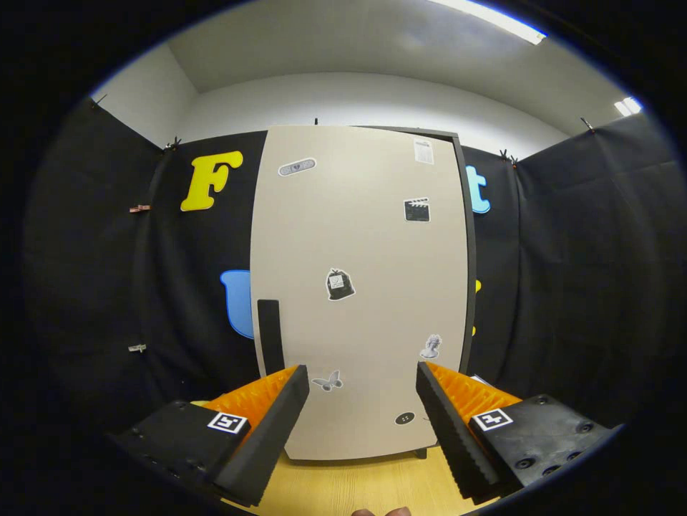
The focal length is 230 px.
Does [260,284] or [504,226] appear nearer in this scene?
[260,284]

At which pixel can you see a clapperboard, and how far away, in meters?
[416, 210], 0.366 meters

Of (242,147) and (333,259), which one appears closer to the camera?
(333,259)

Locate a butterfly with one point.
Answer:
[330,381]

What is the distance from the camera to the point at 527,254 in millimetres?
856

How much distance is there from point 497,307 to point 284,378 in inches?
41.42

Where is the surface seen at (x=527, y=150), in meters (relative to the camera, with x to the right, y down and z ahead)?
(1.112, -0.789, 0.962)

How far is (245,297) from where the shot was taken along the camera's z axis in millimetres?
822

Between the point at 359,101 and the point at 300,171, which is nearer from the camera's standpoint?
the point at 300,171

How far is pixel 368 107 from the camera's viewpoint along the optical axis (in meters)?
1.01

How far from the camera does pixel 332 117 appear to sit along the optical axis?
1002mm

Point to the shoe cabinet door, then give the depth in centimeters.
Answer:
[357,287], 34.2 centimeters

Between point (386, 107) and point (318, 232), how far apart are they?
1141 millimetres

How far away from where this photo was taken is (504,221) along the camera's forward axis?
89.7 cm

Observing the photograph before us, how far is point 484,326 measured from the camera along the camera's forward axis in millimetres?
868

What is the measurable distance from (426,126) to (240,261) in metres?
1.15

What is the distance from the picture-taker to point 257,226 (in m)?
0.32

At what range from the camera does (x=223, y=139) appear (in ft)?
3.11

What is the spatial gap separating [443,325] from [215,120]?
1.62 m

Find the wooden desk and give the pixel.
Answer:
(357,487)

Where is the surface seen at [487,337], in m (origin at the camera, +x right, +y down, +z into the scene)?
(0.650, 0.409, 0.862)
